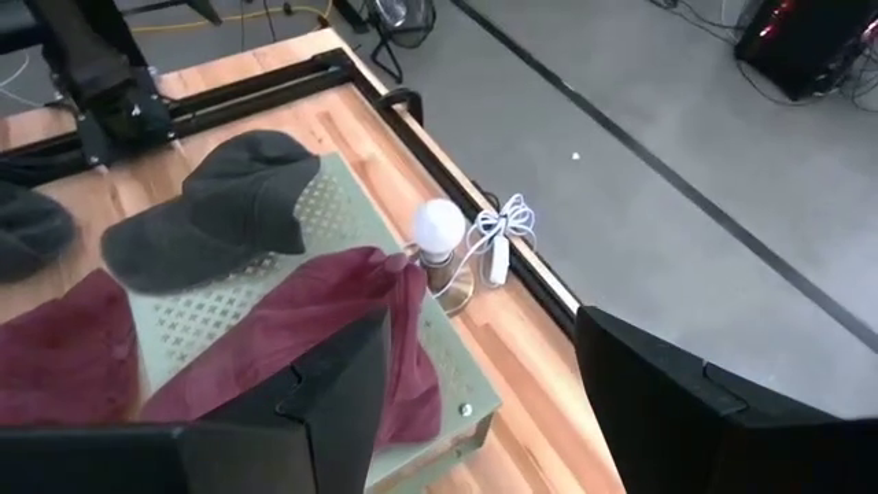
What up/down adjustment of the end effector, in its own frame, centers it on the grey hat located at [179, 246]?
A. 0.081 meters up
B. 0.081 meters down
B. 0.081 meters down
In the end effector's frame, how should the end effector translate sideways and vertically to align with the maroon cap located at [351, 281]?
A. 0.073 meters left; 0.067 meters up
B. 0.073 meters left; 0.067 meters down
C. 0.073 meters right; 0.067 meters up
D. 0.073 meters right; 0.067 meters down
B. 0.073 meters left; 0.067 meters down
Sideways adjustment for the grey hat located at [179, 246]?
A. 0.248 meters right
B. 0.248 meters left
B. 0.248 meters left
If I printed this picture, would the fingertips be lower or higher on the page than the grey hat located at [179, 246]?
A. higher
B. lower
B. lower
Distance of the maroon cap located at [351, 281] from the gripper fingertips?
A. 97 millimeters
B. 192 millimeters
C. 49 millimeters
B. 192 millimeters
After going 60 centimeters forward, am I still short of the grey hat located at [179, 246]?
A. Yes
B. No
B. No
